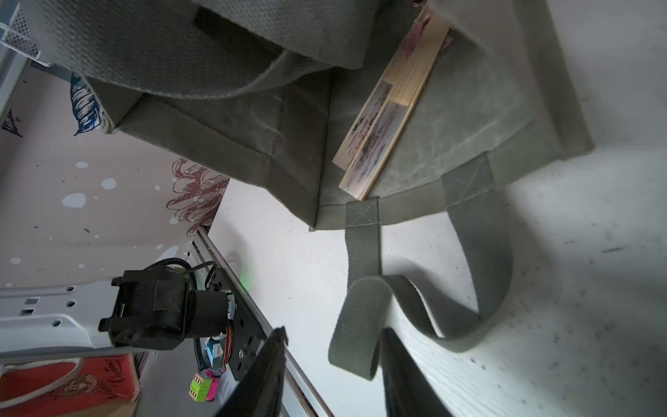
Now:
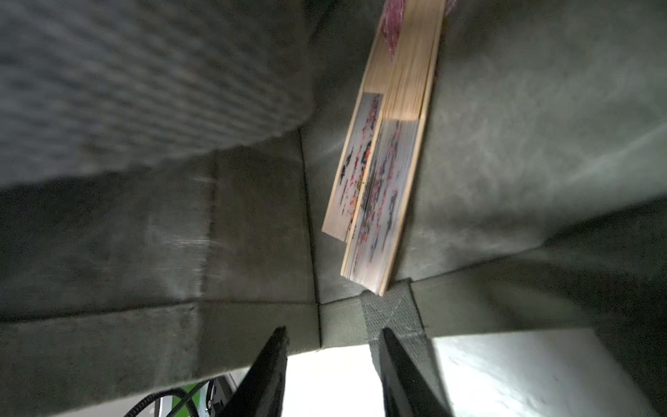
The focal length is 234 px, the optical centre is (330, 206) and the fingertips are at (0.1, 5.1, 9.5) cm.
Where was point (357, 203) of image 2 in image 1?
[359, 148]
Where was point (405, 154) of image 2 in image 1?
[395, 124]
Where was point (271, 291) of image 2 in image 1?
[299, 176]
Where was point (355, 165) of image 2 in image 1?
[364, 125]
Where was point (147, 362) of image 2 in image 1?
[247, 170]
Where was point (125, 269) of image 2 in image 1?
[240, 126]
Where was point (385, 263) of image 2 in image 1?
[366, 184]
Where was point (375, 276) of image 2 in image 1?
[359, 190]
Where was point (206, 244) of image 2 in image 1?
[276, 132]
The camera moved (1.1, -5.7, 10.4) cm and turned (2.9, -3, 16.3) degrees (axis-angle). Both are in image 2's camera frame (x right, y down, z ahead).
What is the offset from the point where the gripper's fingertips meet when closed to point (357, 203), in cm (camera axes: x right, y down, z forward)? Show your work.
Same point in image 1: (359, 148)
Lens distortion: small, but non-square pixels can throw off triangulation
Estimated depth ≈ 17.5 cm
Right of the camera = (x − centre x) × depth / focal length = (357 − 330) × 17.5 / 234 = 2.0 cm
Down from the camera = (y − centre y) × depth / focal length = (203 − 206) × 17.5 / 234 = -0.2 cm
From the fingertips = (right, down, depth) − fingertips = (2.0, -0.2, 17.5) − (0.1, 5.1, 9.5) = (1.9, -5.3, 8.0) cm
Is that point where the fingertips would close? no
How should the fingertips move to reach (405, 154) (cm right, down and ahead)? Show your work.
Same point in image 1: (395, 124)
Lens distortion: small, but non-square pixels can throw off triangulation
Estimated depth ≈ 15.0 cm
Right of the camera ≈ 4.8 cm
Down from the camera ≈ -3.1 cm
From the fingertips = (right, down, depth) − fingertips = (4.8, -3.1, 15.0) − (0.1, 5.1, 9.5) = (4.7, -8.2, 5.5) cm
Is that point where the fingertips would close? no
